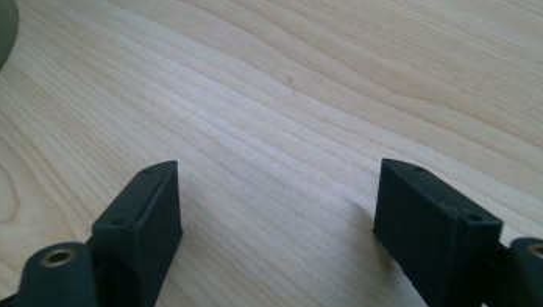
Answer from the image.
Operator: Tell me the distance between the camera and the spot at (384, 270).
Robot: The spot at (384, 270) sits about 0.102 metres away.
Operator: is the spot at (189, 236) more distant from the lens than the spot at (245, 74)
Return a boolean.
Robot: false
Operator: Report the depth value at the spot at (241, 194).
Robot: Somewhere near 0.112 metres.
Operator: Which is closer to where the photo was taken from, the spot at (420, 232) or the spot at (31, 128)?
Robot: It looks like the spot at (420, 232) is nearer.
Operator: Along the viewing direction, how far away is the spot at (387, 136)?
Robot: About 0.128 metres from the camera.
Operator: Now find how far the spot at (384, 270) is from the spot at (420, 232).
Robot: My estimate is 0.032 metres.
